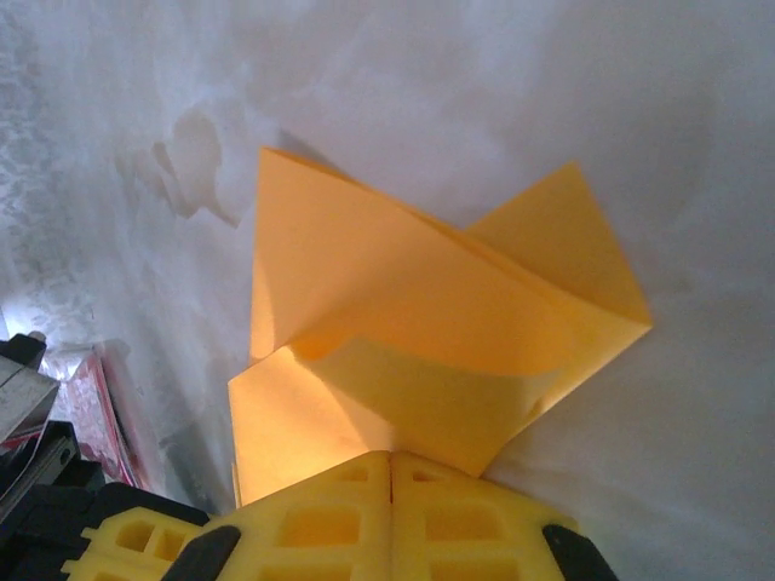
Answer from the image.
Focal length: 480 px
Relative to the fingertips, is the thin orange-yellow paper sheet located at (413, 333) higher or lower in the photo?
higher
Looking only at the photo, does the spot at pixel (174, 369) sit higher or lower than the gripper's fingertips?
higher
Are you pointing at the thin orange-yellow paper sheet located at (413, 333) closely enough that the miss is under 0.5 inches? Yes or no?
no
